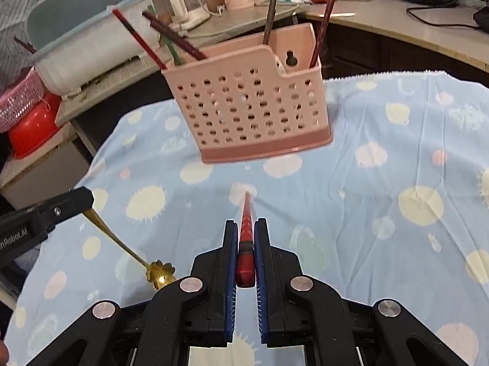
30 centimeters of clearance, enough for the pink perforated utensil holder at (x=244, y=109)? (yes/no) Yes
